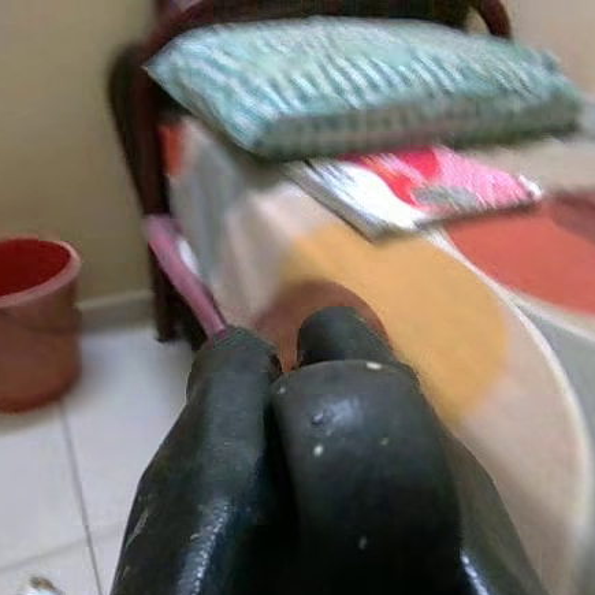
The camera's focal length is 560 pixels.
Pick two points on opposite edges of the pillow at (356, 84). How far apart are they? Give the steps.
Real span: about 61.9 cm
Opposite edges: (173, 98), (557, 69)
Apparent span = sqrt((557 - 173)^2 + (98 - 69)^2) = 385 px
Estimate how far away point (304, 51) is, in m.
0.77
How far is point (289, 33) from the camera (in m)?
0.84
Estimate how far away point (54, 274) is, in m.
1.14
